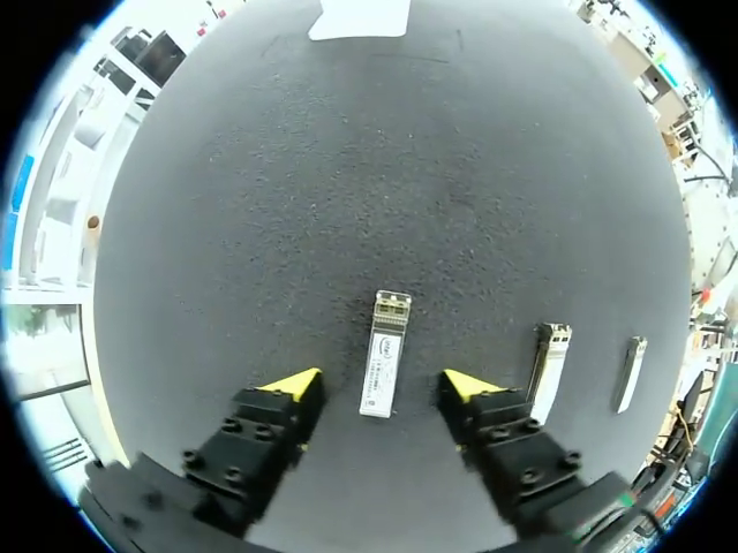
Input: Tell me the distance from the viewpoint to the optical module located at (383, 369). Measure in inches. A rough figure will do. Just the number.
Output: 4
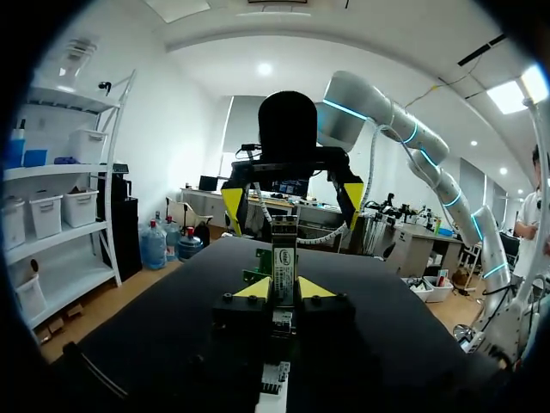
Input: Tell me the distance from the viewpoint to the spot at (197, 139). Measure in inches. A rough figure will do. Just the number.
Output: 105
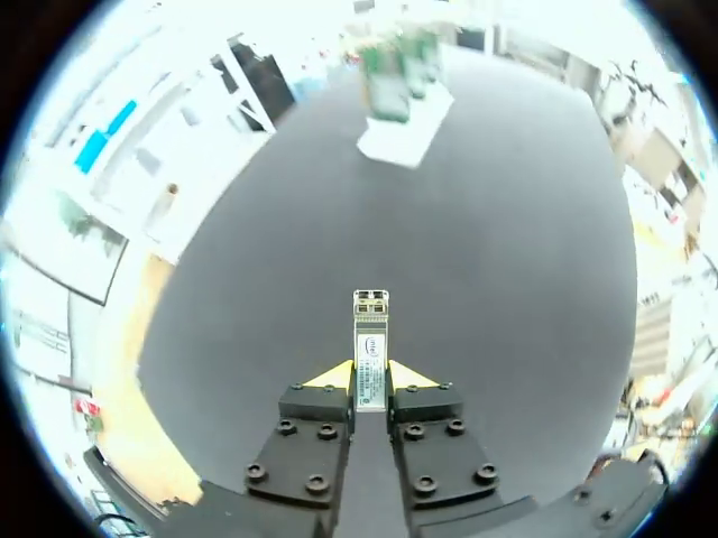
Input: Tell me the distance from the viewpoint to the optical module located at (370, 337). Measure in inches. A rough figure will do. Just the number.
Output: 4
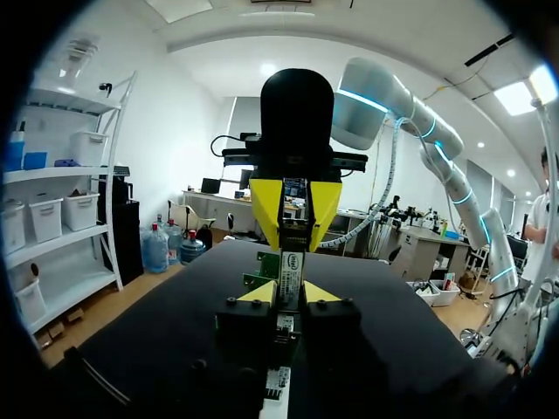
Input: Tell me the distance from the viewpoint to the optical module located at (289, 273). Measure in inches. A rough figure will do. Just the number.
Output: 4
